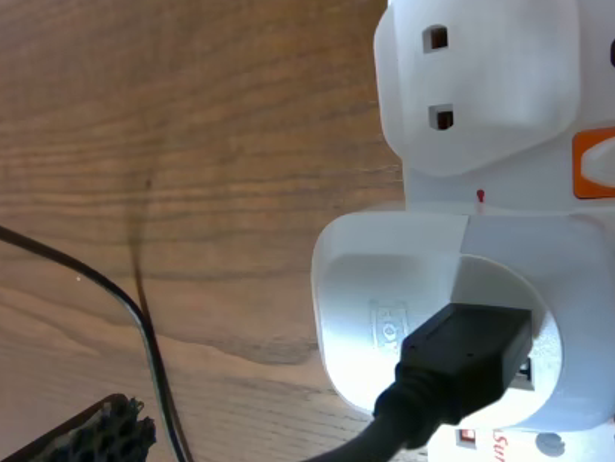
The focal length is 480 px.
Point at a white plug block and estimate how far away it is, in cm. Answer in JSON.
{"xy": [477, 36], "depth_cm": 10.8}
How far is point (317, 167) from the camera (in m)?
0.17
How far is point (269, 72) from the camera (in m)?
0.17
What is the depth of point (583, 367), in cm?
8.8
